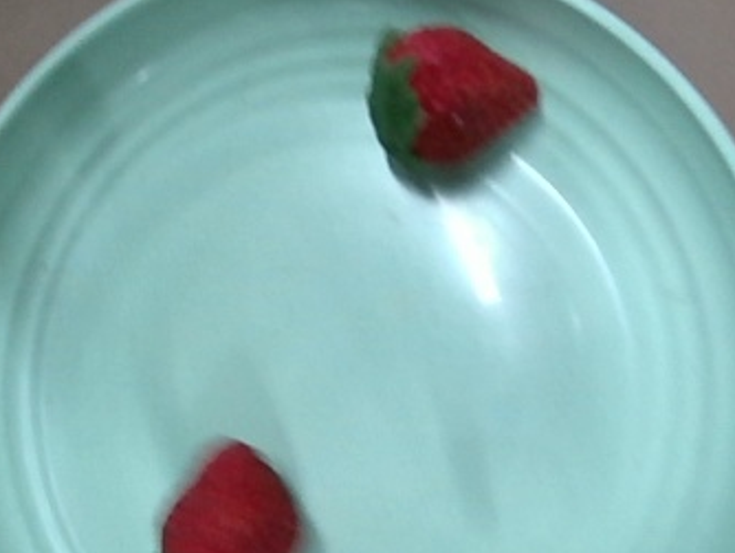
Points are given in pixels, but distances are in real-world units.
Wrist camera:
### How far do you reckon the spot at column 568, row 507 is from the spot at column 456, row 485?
25 millimeters

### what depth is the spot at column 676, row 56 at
200 millimeters

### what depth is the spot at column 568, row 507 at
186 millimeters

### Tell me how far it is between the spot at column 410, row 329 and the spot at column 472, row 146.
44 millimeters

